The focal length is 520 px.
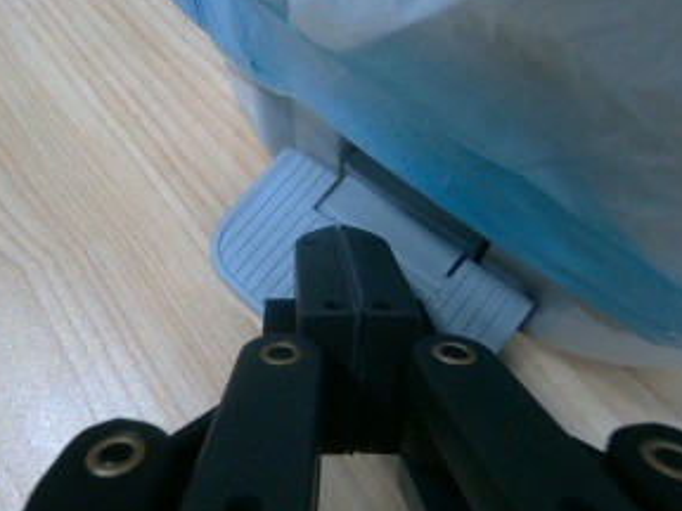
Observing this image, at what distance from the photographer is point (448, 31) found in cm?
5.9

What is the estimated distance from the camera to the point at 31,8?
178 millimetres

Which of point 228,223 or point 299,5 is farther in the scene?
point 228,223

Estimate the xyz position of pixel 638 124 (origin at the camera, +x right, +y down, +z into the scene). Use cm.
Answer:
(3.0, -1.3, 5.5)

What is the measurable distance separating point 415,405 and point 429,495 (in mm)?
12

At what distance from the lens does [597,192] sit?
6.8 cm

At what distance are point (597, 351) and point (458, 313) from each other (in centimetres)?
3.7

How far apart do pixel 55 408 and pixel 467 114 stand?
0.107 m

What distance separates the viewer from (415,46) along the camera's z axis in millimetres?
64

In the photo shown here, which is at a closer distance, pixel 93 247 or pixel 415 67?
pixel 415 67

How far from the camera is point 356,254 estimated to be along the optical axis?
0.089m

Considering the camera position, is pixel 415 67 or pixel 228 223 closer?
pixel 415 67

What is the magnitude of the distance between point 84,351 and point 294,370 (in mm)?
75

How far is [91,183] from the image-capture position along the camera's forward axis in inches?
5.56

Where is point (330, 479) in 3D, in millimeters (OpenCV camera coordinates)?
(-2, 46, 107)

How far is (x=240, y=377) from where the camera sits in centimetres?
6.7

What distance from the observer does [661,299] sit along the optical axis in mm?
76

